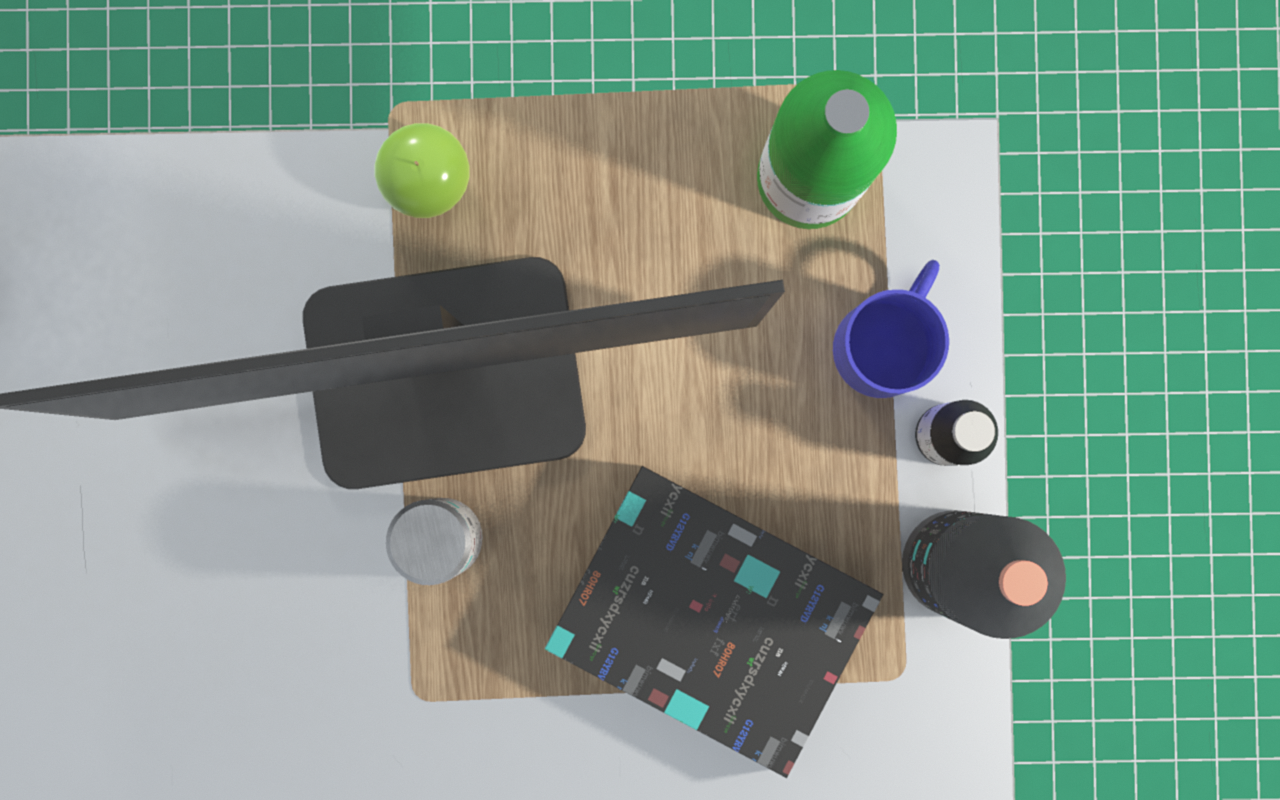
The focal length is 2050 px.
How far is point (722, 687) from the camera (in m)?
1.640
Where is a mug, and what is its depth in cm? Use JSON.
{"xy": [893, 340], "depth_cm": 170.5}
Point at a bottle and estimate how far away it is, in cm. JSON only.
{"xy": [957, 433], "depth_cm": 156.1}
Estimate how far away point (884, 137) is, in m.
1.462
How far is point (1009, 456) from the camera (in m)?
2.441
